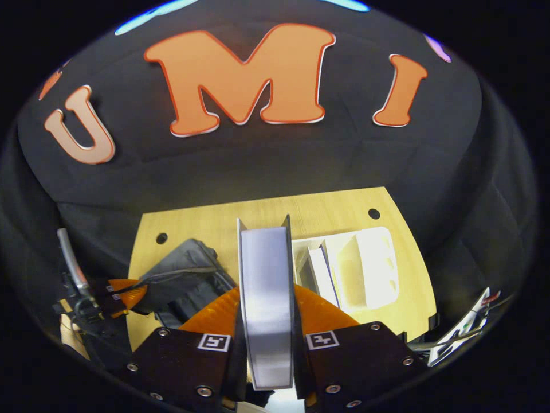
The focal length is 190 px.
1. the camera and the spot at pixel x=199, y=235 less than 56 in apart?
Yes.
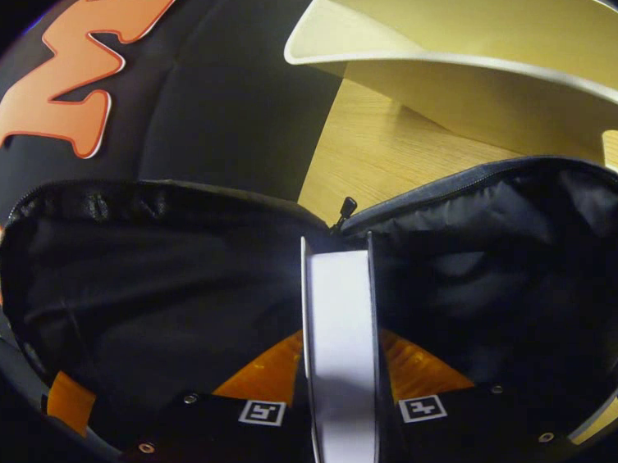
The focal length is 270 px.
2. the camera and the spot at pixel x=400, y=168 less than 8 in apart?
No.
